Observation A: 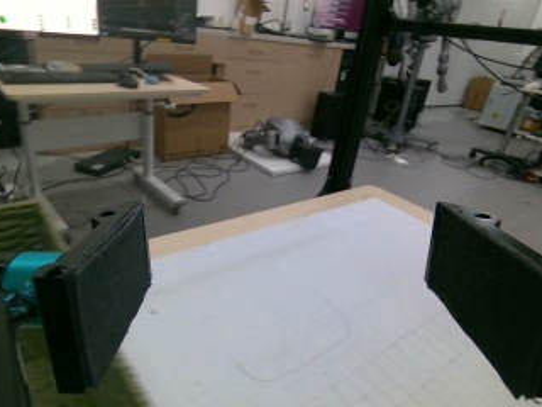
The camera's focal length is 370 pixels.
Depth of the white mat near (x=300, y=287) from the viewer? 47.5cm.
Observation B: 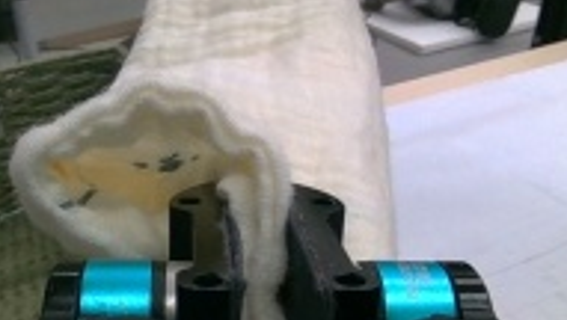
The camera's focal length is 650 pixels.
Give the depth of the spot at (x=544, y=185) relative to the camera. 52.6cm.
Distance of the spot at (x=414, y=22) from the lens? 272.8cm.
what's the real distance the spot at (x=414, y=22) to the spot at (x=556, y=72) 207.4cm.
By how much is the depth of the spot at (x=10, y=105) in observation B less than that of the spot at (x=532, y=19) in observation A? 385.2cm.
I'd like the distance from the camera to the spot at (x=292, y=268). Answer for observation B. 9.3cm.
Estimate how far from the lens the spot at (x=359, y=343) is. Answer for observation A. 40.3cm.
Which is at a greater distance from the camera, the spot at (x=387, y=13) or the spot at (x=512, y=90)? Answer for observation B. The spot at (x=387, y=13).
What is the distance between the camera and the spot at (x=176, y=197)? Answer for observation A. 189.7cm.
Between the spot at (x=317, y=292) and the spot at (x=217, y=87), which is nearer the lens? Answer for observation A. The spot at (x=317, y=292).
